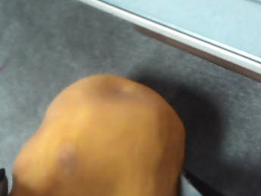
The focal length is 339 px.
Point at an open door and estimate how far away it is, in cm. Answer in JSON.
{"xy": [183, 0], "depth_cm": 11.7}
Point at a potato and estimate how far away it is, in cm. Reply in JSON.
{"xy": [100, 159], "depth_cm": 10.9}
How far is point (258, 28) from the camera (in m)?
0.104
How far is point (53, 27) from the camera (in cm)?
19.4
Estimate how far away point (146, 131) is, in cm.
11.2
